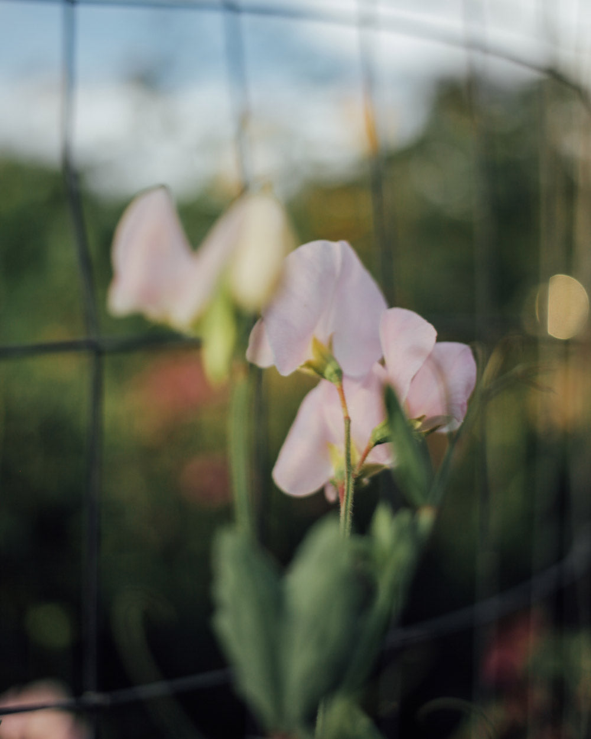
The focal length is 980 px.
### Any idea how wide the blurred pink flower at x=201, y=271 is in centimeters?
around 4.9 cm

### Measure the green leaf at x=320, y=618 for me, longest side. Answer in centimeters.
around 5.0 cm

